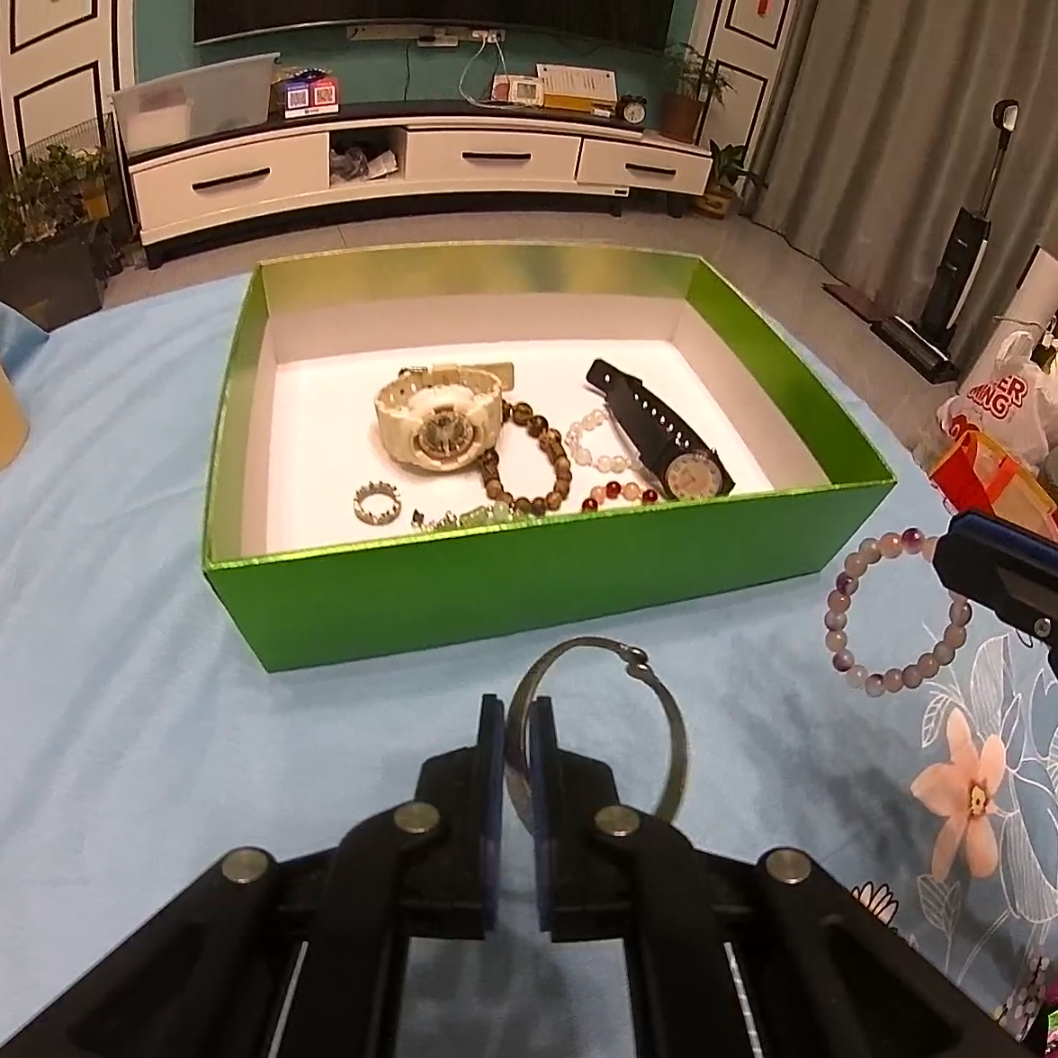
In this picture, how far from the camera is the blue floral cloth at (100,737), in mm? 167 mm
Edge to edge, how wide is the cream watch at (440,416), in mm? 58 mm
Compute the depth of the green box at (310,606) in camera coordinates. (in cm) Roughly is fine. 17 cm
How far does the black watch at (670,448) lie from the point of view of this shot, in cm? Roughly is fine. 26 cm
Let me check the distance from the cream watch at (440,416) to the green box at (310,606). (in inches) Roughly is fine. 4 in
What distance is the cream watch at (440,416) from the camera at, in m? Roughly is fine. 0.24 m
